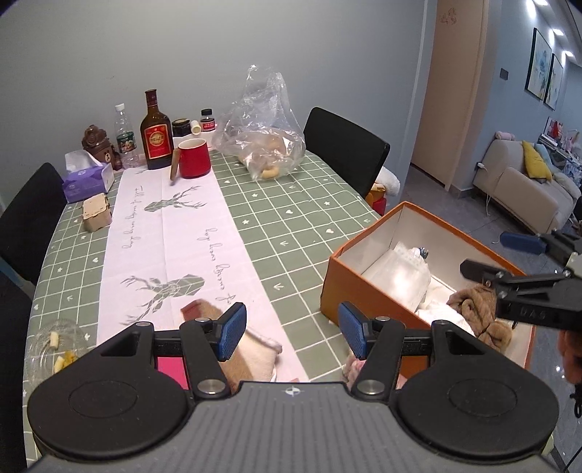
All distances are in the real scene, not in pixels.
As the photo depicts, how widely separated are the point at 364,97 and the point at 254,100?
0.604 m

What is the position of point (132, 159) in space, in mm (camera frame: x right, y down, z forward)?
(-535, -282, 768)

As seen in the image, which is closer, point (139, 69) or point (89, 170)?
point (89, 170)

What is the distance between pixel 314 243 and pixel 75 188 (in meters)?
0.696

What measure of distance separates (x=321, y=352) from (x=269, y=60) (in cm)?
96.6

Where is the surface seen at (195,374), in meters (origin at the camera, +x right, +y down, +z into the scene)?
(-0.026, 0.036, 0.064)

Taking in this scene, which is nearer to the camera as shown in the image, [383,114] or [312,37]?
[312,37]

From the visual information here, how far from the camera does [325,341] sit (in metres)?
0.370

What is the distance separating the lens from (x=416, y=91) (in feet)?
3.949

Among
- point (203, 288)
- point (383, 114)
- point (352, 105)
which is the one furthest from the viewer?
point (383, 114)

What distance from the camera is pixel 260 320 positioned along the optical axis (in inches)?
15.49

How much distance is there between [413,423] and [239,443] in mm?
36

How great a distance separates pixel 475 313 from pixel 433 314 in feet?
0.259

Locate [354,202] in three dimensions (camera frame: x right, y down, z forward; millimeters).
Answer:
(152, -98, 641)

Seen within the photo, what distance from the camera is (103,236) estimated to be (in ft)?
1.689

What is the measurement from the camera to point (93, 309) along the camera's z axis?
37.3cm

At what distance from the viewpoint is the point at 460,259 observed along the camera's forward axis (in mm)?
405

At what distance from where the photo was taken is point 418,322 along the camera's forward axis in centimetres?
26.7

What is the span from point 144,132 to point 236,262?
1.749ft

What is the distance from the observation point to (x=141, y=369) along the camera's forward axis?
60mm

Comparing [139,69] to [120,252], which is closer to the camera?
[120,252]

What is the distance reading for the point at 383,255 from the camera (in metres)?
0.506

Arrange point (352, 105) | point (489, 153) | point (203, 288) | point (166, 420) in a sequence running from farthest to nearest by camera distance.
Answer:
point (489, 153), point (352, 105), point (203, 288), point (166, 420)
